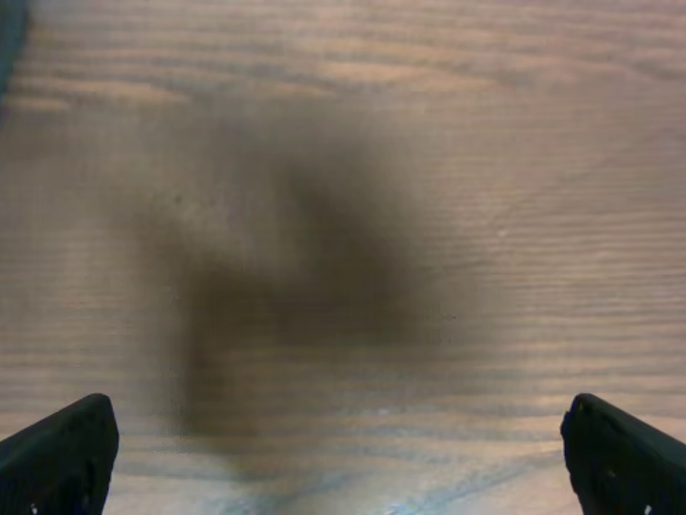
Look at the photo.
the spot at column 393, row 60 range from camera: 9.9 in.
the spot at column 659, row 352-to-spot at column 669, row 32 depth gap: 2.2 in.
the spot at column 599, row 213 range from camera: 9.1 in.
